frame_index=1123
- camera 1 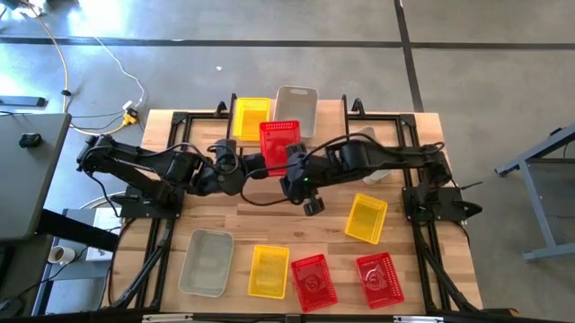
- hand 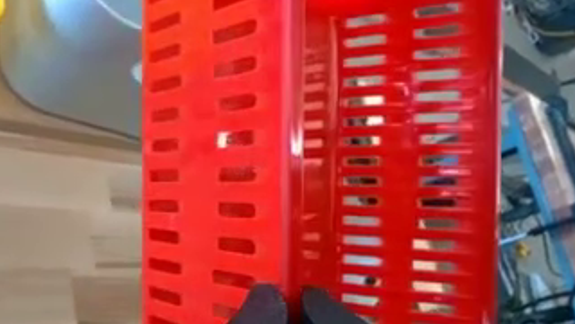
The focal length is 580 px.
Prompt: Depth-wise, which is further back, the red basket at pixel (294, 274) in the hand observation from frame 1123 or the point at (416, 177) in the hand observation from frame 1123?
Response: the point at (416, 177) in the hand observation from frame 1123

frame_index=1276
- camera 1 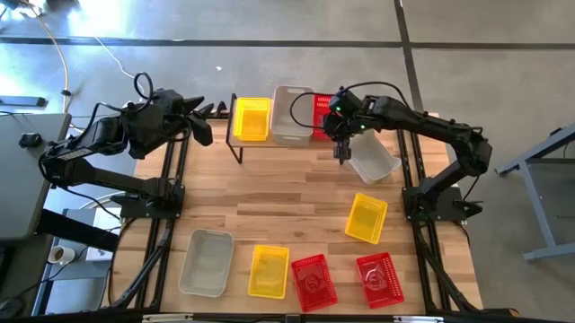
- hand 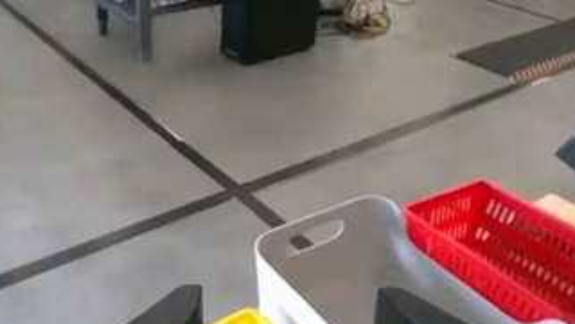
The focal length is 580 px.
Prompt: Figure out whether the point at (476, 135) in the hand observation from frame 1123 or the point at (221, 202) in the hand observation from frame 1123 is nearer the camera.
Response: the point at (221, 202) in the hand observation from frame 1123

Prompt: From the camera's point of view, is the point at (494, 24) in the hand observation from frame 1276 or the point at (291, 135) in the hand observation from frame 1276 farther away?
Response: the point at (494, 24) in the hand observation from frame 1276

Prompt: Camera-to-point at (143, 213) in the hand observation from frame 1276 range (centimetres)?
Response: ~224.1 cm

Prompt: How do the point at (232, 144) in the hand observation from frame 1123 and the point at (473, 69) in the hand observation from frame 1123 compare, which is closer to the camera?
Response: the point at (232, 144) in the hand observation from frame 1123

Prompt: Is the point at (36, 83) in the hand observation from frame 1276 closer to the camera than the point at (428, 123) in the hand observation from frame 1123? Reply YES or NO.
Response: NO

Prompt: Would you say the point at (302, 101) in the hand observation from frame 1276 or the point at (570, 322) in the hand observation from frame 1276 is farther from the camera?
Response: the point at (302, 101) in the hand observation from frame 1276

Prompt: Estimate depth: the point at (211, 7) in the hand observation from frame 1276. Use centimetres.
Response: ~447.1 cm

